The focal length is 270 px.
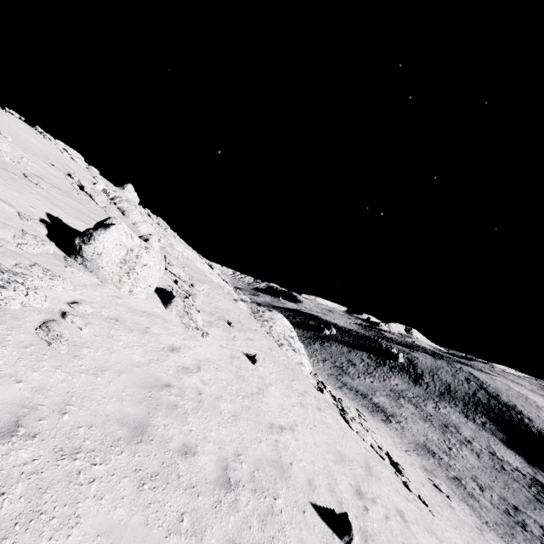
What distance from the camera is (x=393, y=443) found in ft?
108

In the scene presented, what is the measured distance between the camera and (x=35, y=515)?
3.57 meters

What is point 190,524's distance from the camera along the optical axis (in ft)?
15.6

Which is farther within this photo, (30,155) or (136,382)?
(30,155)

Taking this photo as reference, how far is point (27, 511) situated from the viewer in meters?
3.55

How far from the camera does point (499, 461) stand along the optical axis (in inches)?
1756

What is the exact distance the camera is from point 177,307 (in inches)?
497

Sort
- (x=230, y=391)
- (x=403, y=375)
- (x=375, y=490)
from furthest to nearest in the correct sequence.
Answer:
1. (x=403, y=375)
2. (x=375, y=490)
3. (x=230, y=391)

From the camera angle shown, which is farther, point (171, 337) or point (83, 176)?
point (83, 176)

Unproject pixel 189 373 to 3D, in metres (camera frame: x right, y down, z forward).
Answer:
(-2.74, 3.39, 9.07)

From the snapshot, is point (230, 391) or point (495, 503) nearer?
point (230, 391)

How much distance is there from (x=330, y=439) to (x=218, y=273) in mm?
25673

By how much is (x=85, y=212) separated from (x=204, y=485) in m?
16.0

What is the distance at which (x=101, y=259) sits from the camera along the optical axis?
1020 cm

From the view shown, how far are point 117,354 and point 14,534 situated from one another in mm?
4430

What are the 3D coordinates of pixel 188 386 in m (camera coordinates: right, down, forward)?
(-2.57, 3.51, 8.36)

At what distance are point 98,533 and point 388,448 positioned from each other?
29299 mm

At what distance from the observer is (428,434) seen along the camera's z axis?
146 ft

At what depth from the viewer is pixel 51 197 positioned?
13.7 metres

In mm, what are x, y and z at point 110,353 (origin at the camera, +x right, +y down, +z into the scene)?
(-4335, 2185, 7320)

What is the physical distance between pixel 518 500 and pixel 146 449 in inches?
1927

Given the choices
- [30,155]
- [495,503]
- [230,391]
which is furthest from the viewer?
[495,503]

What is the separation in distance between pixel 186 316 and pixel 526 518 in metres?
42.8
